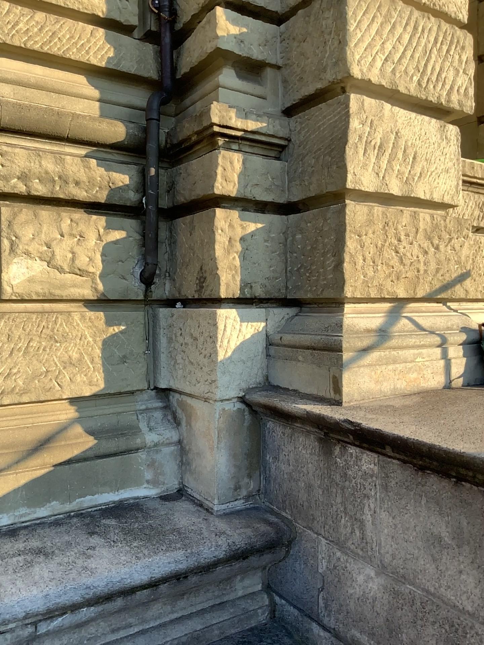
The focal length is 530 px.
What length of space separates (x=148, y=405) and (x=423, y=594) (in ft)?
5.37

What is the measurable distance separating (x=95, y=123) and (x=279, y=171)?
3.29 ft

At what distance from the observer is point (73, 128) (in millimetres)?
2744

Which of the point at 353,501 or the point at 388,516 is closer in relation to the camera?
the point at 388,516

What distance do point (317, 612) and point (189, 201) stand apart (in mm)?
2046

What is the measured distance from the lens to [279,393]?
264 cm

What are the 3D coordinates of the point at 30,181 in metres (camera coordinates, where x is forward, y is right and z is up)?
(2.60, -1.02, 0.65)

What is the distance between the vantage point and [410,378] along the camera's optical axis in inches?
98.9

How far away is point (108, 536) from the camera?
2391 millimetres

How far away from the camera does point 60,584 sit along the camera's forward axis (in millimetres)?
2012

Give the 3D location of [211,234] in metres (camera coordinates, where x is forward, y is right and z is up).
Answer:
(2.62, -0.14, 0.40)

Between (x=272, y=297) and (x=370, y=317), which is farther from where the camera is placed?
(x=272, y=297)

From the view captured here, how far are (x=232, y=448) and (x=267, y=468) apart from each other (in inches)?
8.3

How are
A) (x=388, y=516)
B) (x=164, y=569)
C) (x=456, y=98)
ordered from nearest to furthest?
(x=388, y=516) < (x=164, y=569) < (x=456, y=98)

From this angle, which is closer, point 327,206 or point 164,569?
point 164,569

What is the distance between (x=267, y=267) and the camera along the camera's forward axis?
9.18 ft

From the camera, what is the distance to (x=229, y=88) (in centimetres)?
284

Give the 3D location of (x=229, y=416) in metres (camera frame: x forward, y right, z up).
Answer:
(2.70, -0.06, -0.51)

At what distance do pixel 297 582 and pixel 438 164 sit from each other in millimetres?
2243

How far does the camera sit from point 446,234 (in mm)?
2873

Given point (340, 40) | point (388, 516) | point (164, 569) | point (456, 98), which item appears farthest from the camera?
point (456, 98)

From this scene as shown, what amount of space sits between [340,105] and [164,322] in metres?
1.45

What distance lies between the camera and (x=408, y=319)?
2672 millimetres
